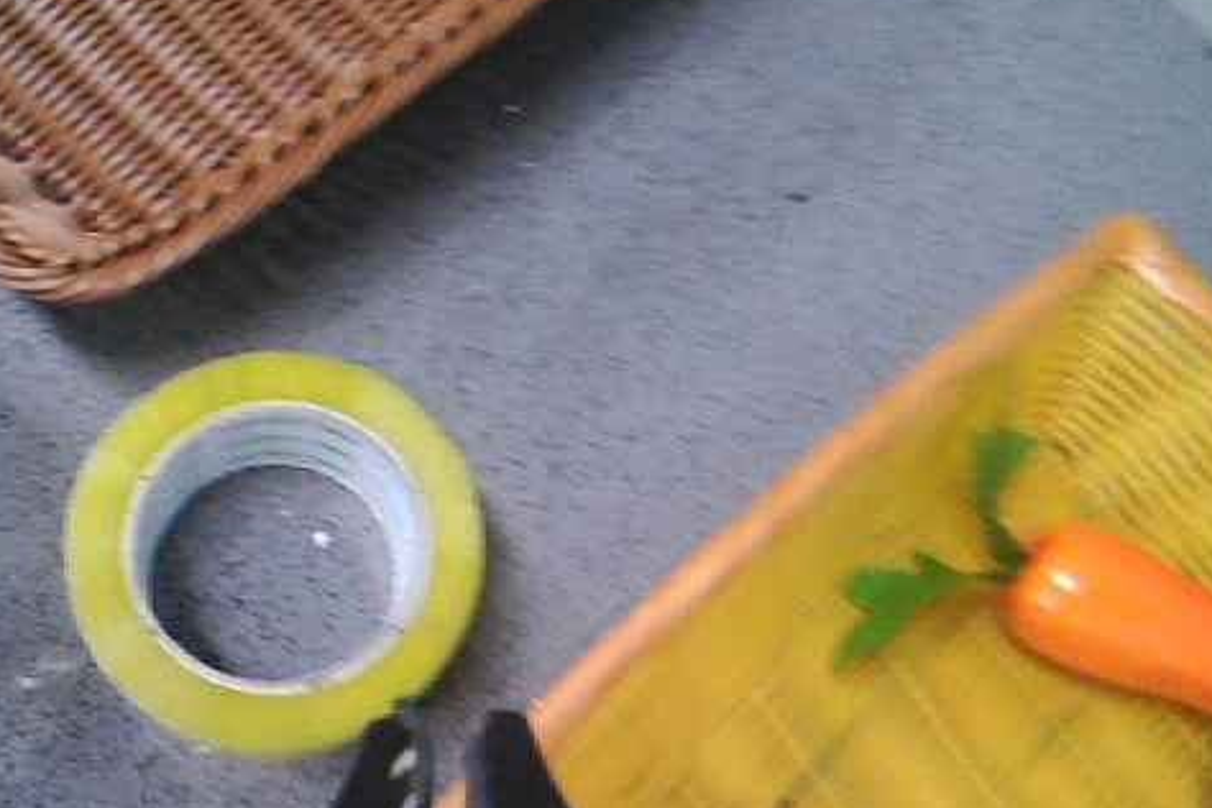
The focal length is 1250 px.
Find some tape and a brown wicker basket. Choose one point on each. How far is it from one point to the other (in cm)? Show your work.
Tape: pixel (256, 410), depth ≈ 34.9 cm
Brown wicker basket: pixel (98, 72), depth ≈ 40.7 cm
Difference across the image ≈ 12.6 cm
Depth difference = 40.7 - 34.9 = 5.8 cm
Total distance = sqrt(difference across the image^2 + depth difference^2) = sqrt(12.6^2 + 5.8^2) = 13.9 cm
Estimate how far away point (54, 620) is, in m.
0.37
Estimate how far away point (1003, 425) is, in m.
0.38
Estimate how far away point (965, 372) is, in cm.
35.5
